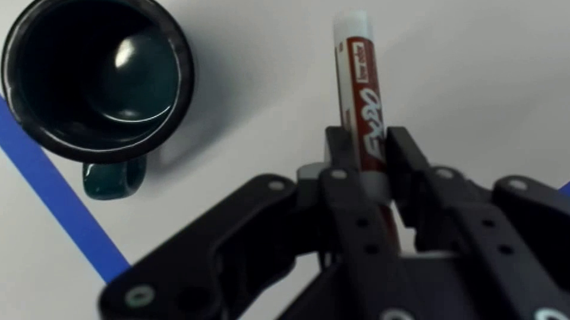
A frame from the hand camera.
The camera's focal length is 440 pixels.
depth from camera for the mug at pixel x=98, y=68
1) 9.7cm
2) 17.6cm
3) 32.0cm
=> 3)
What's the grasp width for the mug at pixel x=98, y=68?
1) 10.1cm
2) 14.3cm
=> 1)
